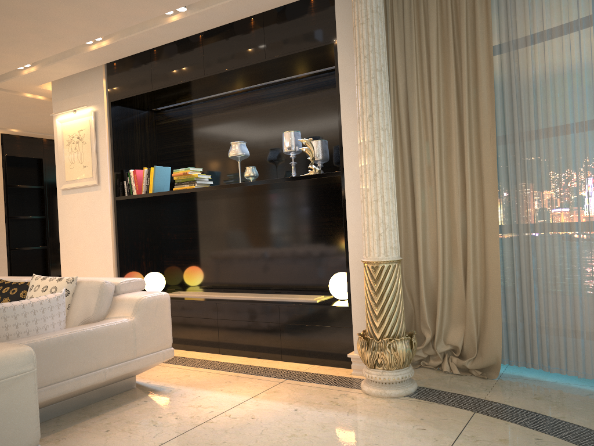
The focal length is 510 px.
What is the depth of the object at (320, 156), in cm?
415.6
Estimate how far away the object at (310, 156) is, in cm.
392.4
